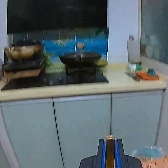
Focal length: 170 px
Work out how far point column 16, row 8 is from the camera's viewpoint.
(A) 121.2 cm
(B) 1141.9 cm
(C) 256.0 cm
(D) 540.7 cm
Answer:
(A)
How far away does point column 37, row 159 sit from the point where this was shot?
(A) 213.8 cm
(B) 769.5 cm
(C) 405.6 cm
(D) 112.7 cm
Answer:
(D)
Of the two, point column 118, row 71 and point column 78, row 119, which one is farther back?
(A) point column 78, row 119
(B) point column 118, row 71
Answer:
(B)
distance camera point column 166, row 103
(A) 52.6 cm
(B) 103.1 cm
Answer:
(B)
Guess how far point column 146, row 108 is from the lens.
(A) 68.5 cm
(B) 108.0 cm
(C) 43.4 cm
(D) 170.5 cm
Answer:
(B)
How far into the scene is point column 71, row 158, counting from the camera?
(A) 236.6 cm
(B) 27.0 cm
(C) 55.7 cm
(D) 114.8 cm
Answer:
(D)
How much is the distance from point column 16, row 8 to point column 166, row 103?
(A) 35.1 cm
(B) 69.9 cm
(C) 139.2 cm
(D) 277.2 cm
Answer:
(C)
